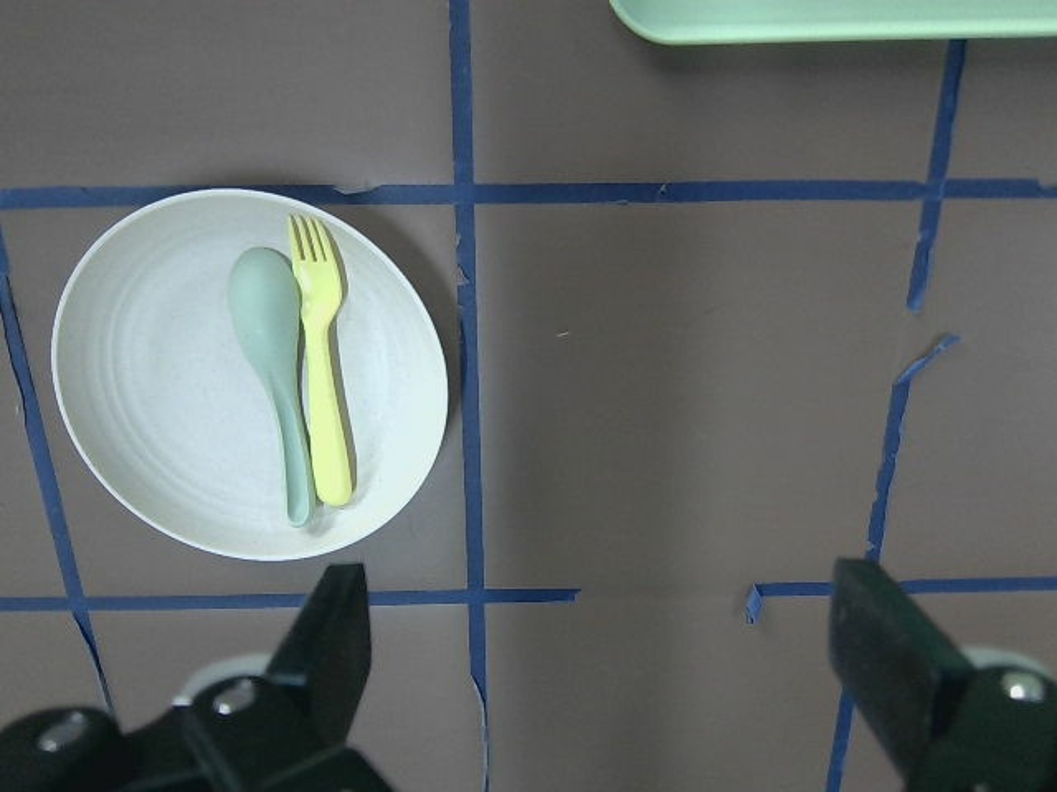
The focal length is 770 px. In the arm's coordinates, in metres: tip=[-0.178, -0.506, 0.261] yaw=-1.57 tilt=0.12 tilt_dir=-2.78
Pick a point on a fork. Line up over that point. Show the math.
Fork: pixel (326, 373)
Where the gripper would land: (552, 310)
Error right in the picture ≈ -0.121 m
Error up in the picture ≈ -0.029 m
Picture right, in the arm's axes = (cos(yaw), sin(yaw)) = (cos(-1.57), sin(-1.57)) = (0.001, -1.000)
Picture up, in the arm's axes = (-sin(yaw), cos(yaw)) = (1.000, 0.001)
Move = error right × picture right + error up × picture up = -0.121 × (0.001, -1.000) + (-0.029) × (1.000, 0.001) = (-0.029, 0.121) m
New position = tip + move = (-0.178, -0.506) + (-0.029, 0.121) = (-0.207, -0.385) m
Distance to move = √((-0.029)² + 0.121²) = 0.124 m
Lined up before the move (within 0.02 m)? 0.124 ≥ 0.02, so no
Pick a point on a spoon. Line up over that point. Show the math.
Spoon: pixel (276, 373)
Where the gripper would land: (552, 310)
Error right in the picture ≈ -0.147 m
Error up in the picture ≈ -0.028 m
Picture right, in the arm's axes = (cos(yaw), sin(yaw)) = (cos(-1.57), sin(-1.57)) = (0.001, -1.000)
Picture up, in the arm's axes = (-sin(yaw), cos(yaw)) = (1.000, 0.001)
Move = error right × picture right + error up × picture up = -0.147 × (0.001, -1.000) + (-0.028) × (1.000, 0.001) = (-0.028, 0.147) m
New position = tip + move = (-0.178, -0.506) + (-0.028, 0.147) = (-0.206, -0.359) m
Distance to move = √((-0.028)² + 0.147²) = 0.150 m
Lined up before the move (within 0.02 m)? 0.150 ≥ 0.02, so no
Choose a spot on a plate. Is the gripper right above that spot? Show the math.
Plate: pixel (156, 386)
Where the gripper would land: (552, 310)
Error right in the picture ≈ -0.217 m
Error up in the picture ≈ -0.037 m
Picture right, in the arm's axes = (cos(yaw), sin(yaw)) = (cos(-1.57), sin(-1.57)) = (0.001, -1.000)
Picture up, in the arm's axes = (-sin(yaw), cos(yaw)) = (1.000, 0.001)
Move = error right × picture right + error up × picture up = -0.217 × (0.001, -1.000) + (-0.037) × (1.000, 0.001) = (-0.037, 0.217) m
New position = tip + move = (-0.178, -0.506) + (-0.037, 0.217) = (-0.215, -0.289) m
Distance to move = √((-0.037)² + 0.217²) = 0.220 m
Lined up (within 0.02 m)? 0.220 ≥ 0.02, so no
